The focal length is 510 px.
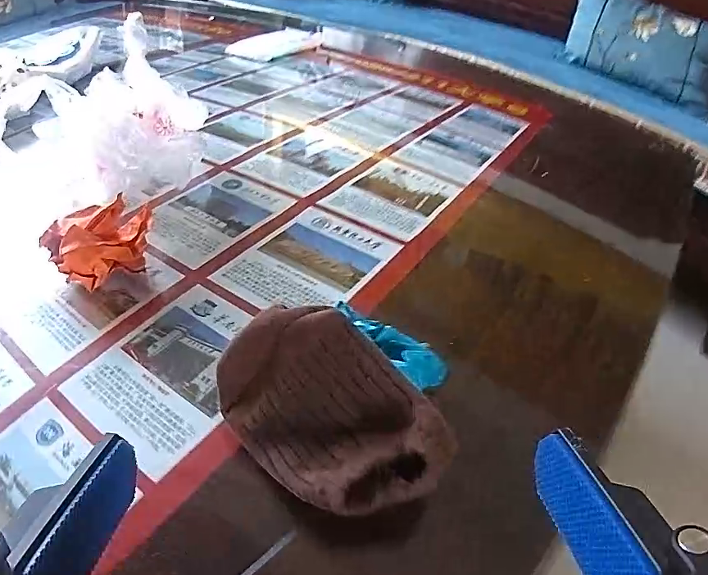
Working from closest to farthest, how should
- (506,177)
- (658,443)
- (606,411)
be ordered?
(606,411) → (506,177) → (658,443)

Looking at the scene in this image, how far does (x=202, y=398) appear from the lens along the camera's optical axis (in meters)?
0.211

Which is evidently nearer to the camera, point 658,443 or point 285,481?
point 285,481

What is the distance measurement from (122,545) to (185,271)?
16.0 centimetres

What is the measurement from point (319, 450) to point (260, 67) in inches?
21.53

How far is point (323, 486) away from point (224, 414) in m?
0.055

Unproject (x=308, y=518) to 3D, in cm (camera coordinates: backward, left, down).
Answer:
(-17.5, 1.6, 8.7)

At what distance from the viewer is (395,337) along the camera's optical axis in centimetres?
22.9

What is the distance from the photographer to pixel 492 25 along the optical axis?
1.498 meters

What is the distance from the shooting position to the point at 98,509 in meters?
0.086

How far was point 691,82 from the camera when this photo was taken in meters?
1.063

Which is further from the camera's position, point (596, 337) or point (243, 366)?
point (596, 337)

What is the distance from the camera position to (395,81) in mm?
588

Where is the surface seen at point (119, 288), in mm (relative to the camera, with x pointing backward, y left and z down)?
(-258, 130, 0)

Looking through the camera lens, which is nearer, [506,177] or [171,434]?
[171,434]

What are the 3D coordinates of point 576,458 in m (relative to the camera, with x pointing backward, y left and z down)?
(-0.094, -0.047, 0.036)

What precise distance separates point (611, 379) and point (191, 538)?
21.9 centimetres

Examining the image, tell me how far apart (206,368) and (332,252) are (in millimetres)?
111

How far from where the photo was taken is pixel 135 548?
15.4 cm

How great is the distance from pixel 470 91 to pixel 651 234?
12.61 inches

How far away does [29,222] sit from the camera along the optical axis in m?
0.299

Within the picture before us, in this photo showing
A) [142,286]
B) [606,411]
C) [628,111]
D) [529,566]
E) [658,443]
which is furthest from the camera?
[628,111]

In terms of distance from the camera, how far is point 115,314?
0.243 meters
